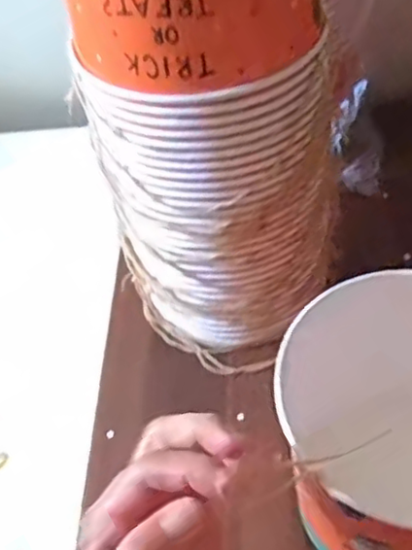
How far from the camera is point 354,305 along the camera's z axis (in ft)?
1.62

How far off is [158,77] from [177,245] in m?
0.13

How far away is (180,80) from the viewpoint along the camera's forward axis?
0.37 meters

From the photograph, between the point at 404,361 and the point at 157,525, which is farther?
the point at 404,361

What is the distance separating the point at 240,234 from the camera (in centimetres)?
45.2

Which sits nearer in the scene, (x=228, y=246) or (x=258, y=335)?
(x=228, y=246)

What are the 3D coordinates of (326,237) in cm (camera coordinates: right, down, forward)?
(9.8, -3.0, 51.1)

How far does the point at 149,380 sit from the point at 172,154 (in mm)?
204

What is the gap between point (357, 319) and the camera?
49.2cm

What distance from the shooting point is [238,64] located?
36.8 centimetres

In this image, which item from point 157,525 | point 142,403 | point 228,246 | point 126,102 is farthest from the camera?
point 142,403

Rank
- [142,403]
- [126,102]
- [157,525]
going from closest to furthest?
[157,525], [126,102], [142,403]

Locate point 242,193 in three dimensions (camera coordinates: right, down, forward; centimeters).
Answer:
(2.5, -5.3, 42.4)

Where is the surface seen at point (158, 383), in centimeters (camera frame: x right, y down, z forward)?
(-3.7, 8.8, 52.8)

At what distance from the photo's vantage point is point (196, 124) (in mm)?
390

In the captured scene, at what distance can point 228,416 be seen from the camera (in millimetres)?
500

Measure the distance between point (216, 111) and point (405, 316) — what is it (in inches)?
8.51

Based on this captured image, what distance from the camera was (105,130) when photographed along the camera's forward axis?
0.43 meters

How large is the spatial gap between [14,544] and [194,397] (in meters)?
0.16

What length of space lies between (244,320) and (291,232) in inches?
3.73

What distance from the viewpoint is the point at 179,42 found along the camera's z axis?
14.00 inches

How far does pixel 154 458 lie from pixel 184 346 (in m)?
0.28

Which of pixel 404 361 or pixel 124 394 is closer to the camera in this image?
pixel 404 361
